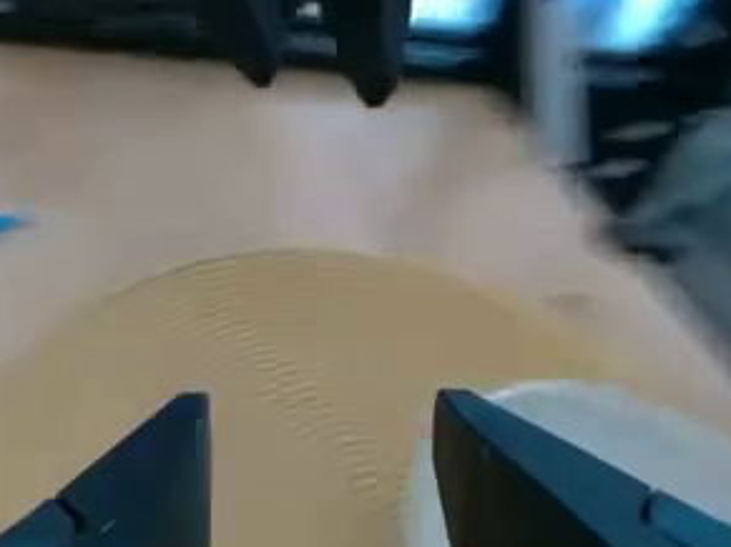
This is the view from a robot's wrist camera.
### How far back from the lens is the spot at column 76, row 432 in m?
0.306 m.

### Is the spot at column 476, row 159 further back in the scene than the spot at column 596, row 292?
Yes.

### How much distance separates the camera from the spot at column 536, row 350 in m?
0.438 m.

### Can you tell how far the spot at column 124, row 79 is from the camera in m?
0.521 m.

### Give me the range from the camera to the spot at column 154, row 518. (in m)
0.068 m.

